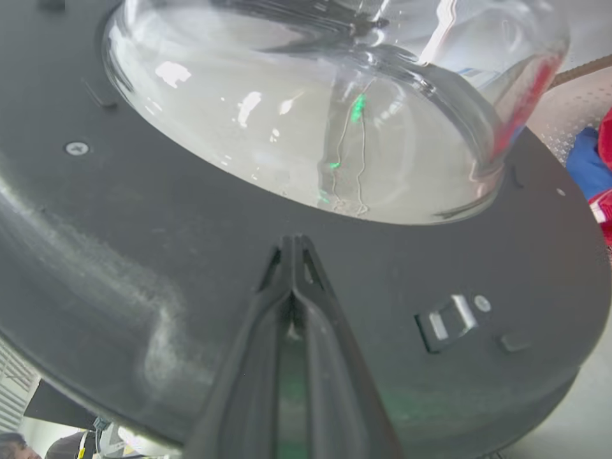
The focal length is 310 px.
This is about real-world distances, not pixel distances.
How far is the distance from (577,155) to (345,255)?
1.567 ft

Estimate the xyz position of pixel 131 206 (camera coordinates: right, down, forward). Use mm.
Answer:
(-76, -10, 131)

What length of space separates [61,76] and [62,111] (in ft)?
0.09

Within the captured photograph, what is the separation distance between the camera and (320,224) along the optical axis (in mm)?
164

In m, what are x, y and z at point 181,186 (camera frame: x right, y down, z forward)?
(-0.059, -0.020, 0.145)

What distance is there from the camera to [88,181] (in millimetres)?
131

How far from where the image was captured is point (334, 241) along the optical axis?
0.527 feet

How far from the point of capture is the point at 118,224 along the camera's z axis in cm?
12.3

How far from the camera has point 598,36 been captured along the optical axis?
0.39m

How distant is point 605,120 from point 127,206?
1.751 ft

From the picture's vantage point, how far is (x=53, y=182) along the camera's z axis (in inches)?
4.89

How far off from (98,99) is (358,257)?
0.524 ft

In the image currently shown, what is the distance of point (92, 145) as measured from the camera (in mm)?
142

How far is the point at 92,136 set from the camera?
14.5 centimetres

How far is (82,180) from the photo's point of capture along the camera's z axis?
0.13m

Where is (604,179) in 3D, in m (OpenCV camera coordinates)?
(0.376, -0.063, 0.405)
